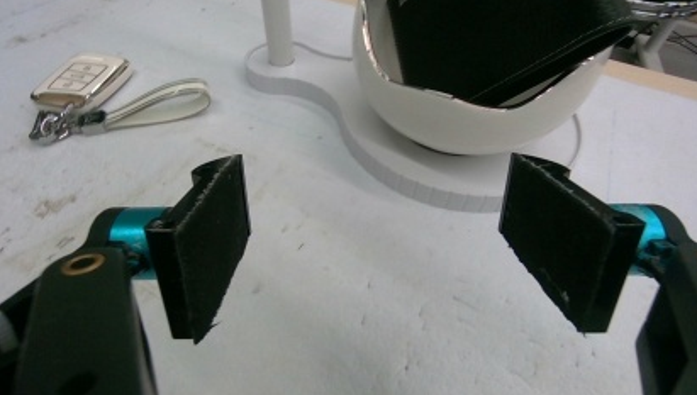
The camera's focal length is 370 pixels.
[request] Is the point at (572,343) less than 20 in away from where the picture was taken? Write 1 for yes and 0 for no.
[reply] 1
[request] What's the distance from my viewpoint to the point at (543,205)?
[reply] 3.6 in
[request] Depth-wise, the point at (579,372) or the point at (655,197): which comes first?
[reply] the point at (579,372)
[request] The point at (26,12) — depth?
[reply] 14.3 in
